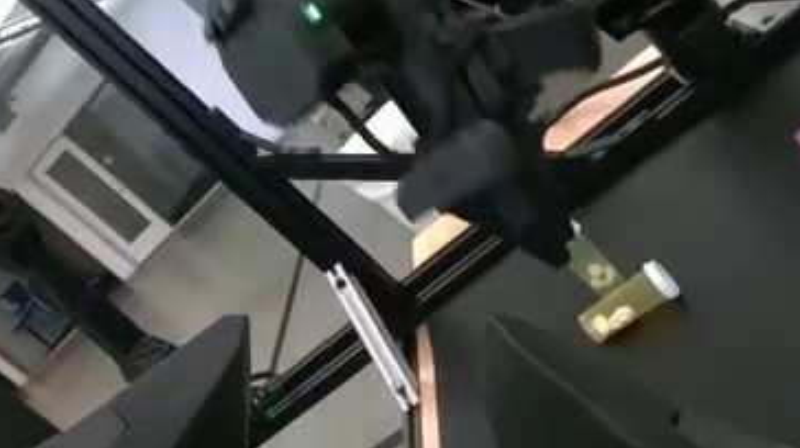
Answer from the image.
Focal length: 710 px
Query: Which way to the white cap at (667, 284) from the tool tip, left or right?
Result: right
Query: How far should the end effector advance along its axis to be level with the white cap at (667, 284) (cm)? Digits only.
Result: 31.7
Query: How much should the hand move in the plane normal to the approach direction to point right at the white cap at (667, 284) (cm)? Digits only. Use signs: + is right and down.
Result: 22.9, 14.4
